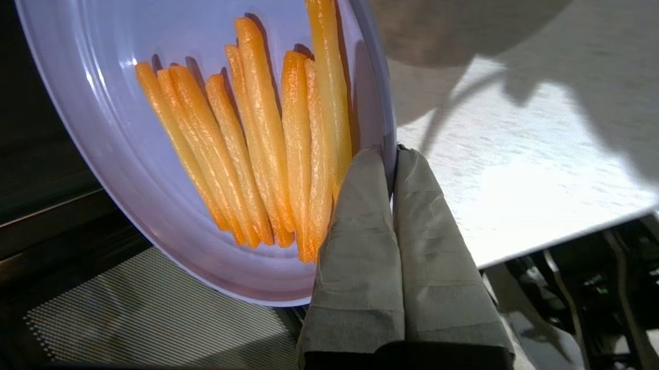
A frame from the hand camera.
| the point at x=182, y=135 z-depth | 18cm |
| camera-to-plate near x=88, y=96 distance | 20cm |
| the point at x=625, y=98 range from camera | 17cm |
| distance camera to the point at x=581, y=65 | 18cm |
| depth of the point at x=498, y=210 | 24cm |
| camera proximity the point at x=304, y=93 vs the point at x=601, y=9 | the point at x=304, y=93 |
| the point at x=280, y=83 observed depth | 15cm |
